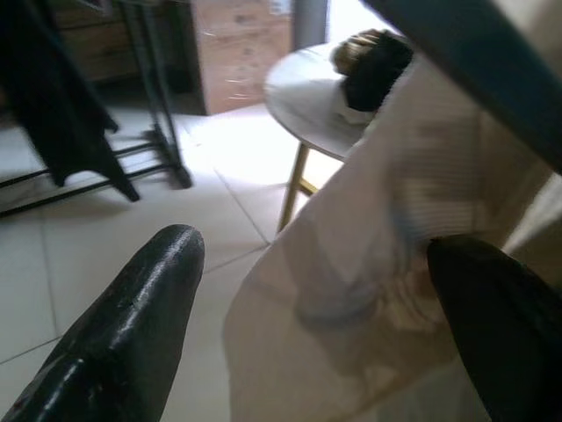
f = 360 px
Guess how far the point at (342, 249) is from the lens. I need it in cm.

The estimated depth of the point at (342, 249) from the camera is 10.6 centimeters.

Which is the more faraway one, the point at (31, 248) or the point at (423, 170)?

Of the point at (31, 248) and the point at (423, 170), the one farther from the camera is the point at (31, 248).

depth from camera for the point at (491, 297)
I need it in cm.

The point at (491, 297) has a depth from the camera of 7.2 centimeters.

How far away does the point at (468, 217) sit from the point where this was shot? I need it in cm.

The estimated depth of the point at (468, 217) from the camera is 9.1 centimeters.

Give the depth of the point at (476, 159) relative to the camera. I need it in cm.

The z-distance from the camera to the point at (476, 159) is 8.7 centimeters.

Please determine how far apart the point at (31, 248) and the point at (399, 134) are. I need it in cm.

The estimated distance from the point at (399, 134) to the point at (31, 248) is 105.3 centimeters.

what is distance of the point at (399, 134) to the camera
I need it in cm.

The camera's distance to the point at (399, 134) comes out to 9.1 centimeters.

